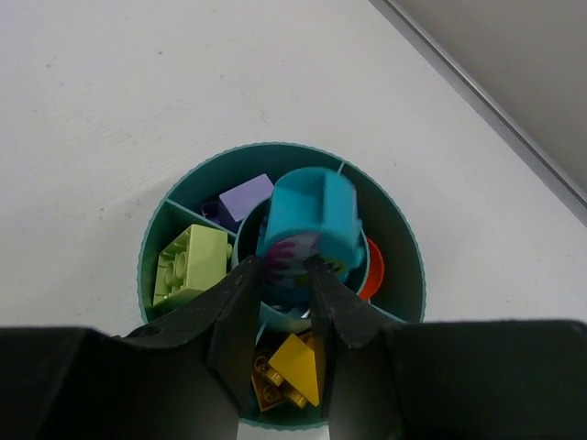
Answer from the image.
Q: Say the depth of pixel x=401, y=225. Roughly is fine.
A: Approximately 8 inches
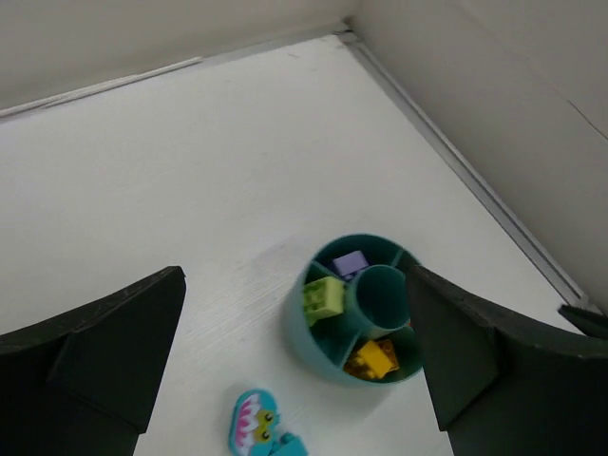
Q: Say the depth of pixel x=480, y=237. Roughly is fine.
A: Approximately 22 inches
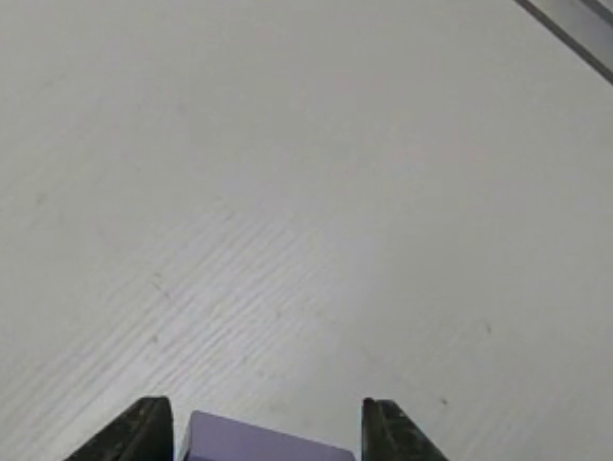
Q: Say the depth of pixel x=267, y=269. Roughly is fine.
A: Approximately 13 inches
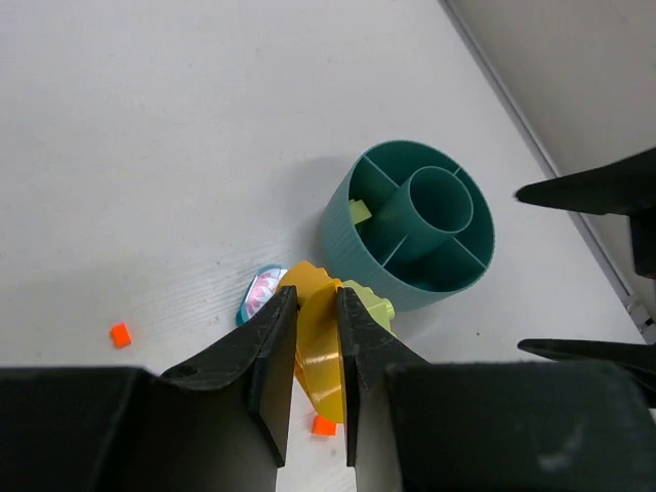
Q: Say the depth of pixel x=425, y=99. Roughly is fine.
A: Approximately 22 inches
